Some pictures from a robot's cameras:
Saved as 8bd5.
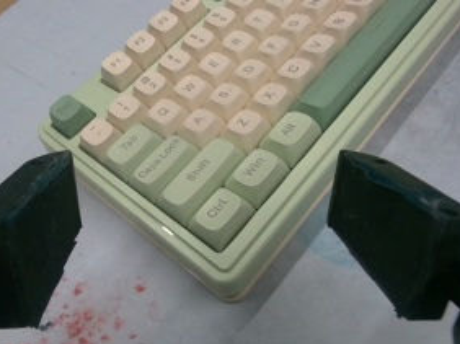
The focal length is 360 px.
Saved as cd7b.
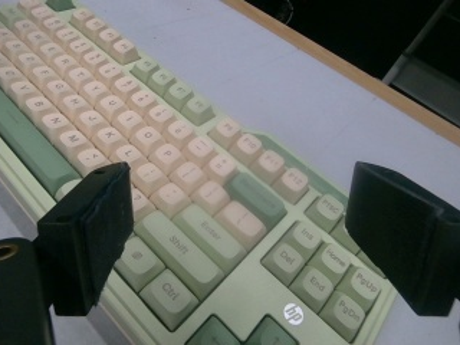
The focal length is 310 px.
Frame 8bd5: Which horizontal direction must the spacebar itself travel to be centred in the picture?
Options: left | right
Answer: left
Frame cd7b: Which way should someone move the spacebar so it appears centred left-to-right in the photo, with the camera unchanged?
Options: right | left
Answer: right
